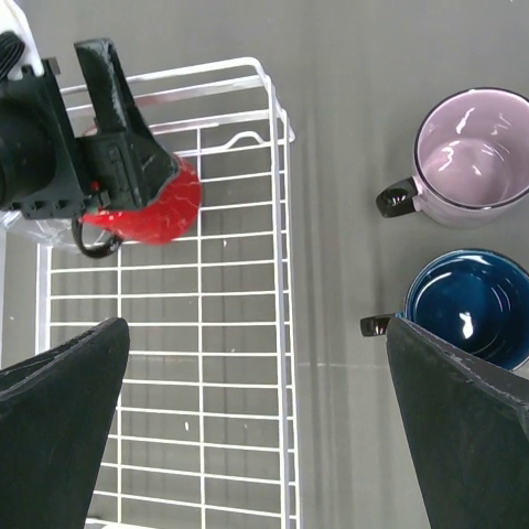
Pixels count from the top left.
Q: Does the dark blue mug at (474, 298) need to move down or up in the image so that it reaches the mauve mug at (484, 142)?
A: up
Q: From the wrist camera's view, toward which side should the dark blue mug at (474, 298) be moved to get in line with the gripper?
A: left
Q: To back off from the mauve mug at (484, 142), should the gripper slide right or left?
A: left
